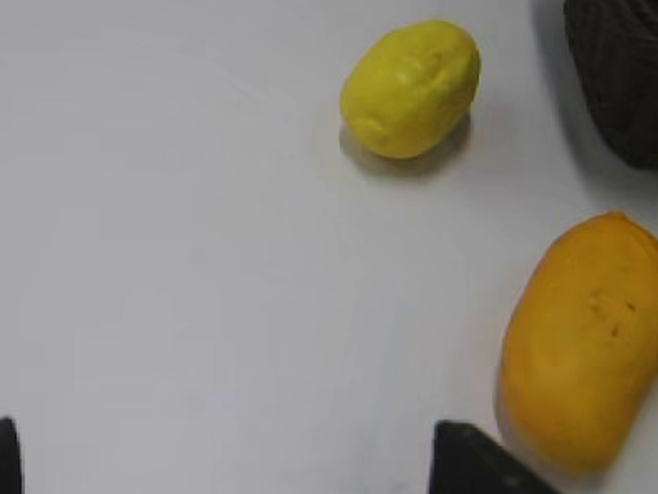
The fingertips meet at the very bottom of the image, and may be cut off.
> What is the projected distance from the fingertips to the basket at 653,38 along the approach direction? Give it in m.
around 0.281 meters
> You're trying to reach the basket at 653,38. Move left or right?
right
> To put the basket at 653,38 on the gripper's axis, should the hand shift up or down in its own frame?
up
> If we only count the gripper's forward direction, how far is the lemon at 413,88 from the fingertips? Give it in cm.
around 31.3 centimeters
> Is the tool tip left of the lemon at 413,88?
yes
